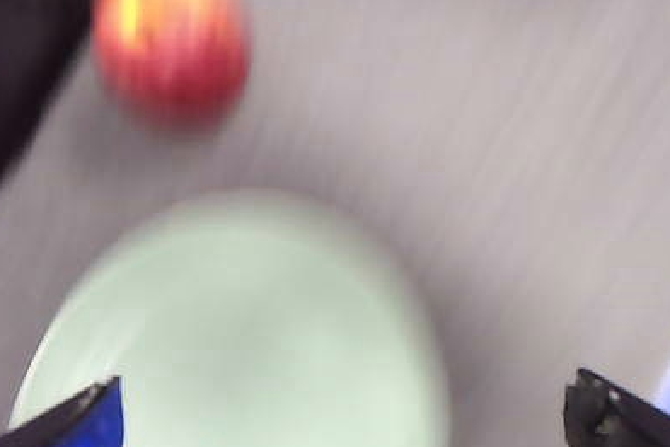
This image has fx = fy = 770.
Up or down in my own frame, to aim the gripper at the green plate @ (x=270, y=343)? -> Down.
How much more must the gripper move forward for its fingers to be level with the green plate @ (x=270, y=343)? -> 0.216 meters.
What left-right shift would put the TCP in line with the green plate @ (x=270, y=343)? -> Left 0.038 meters.
